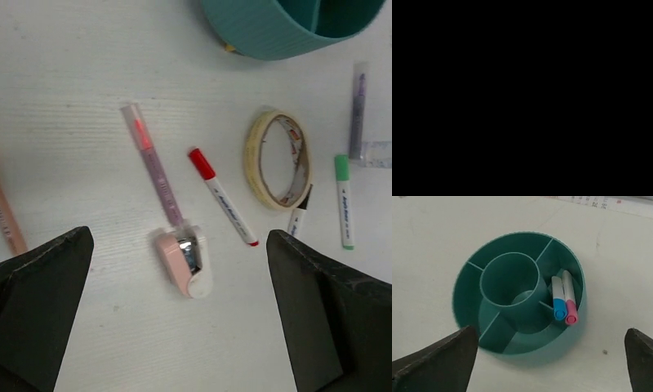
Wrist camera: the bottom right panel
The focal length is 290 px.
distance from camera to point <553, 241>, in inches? 13.2
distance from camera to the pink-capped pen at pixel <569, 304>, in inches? 11.2
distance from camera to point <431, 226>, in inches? 20.7
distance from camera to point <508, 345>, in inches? 14.4
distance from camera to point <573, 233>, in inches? 17.4
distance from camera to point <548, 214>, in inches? 18.5
